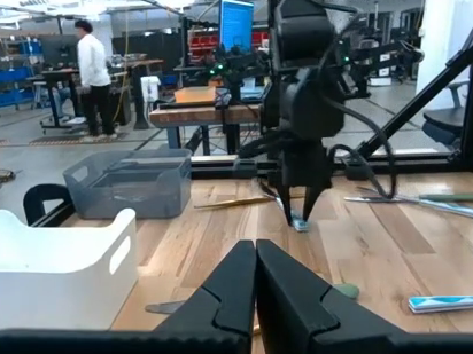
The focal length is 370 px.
To reach the teal-striped handle near (x=424, y=304), how far do I go left or right, up or down, forward or back? Answer in mm. Return JSON. Positive means right and up and forward.
Answer: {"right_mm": 173, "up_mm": -156, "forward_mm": 190}
